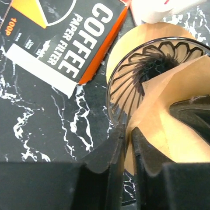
Operator: How far should I advance the hand so its fingertips are level with the coffee filter box at pixel (62, 39), in millimeters? No need to be exact.
Robot: 160
Operator: Side offset from my fingertips to the coffee filter box at pixel (62, 39), in millimeters? No need to be exact. Use signs: + is right.
Robot: -94
